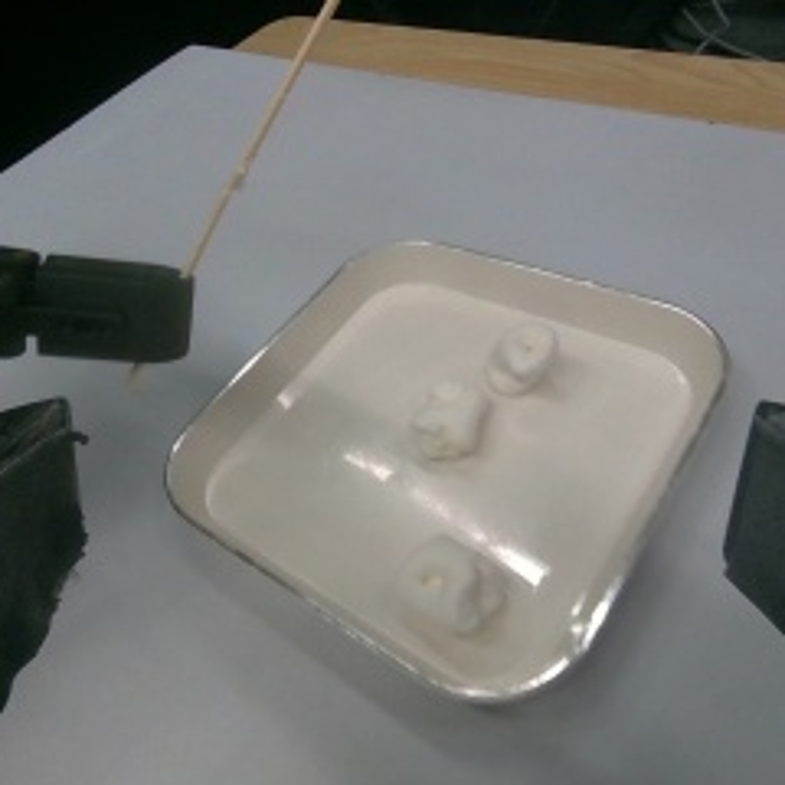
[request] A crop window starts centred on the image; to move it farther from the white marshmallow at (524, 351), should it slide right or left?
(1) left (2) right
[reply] (1)
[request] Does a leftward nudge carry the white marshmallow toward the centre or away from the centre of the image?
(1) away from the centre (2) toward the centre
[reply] (2)
